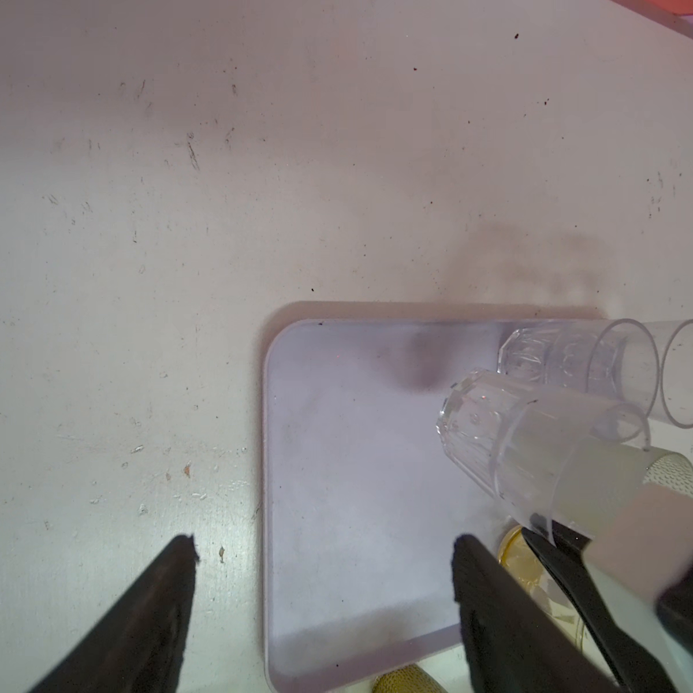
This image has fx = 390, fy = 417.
The pale lilac tray at x=354, y=480 on the left side of the tool? Answer yes or no.

No.

Is the pale lilac tray at x=354, y=480 beyond where the jaws end up after a 0.3 m advance along their pointing direction? Answer yes or no.

No.

